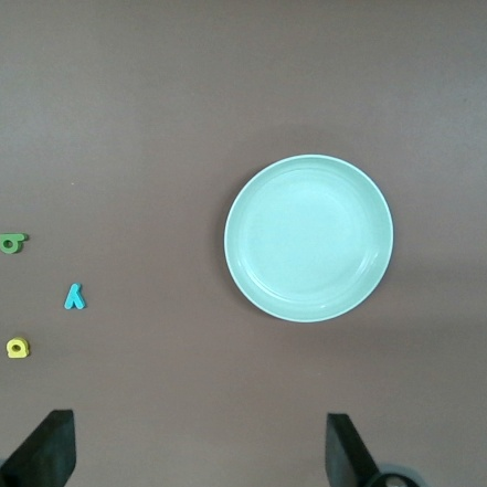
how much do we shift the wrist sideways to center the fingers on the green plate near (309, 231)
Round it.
That's 11cm to the right.
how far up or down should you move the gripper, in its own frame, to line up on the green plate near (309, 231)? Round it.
The gripper should go 6cm up.
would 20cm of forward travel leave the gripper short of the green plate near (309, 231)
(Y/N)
Y
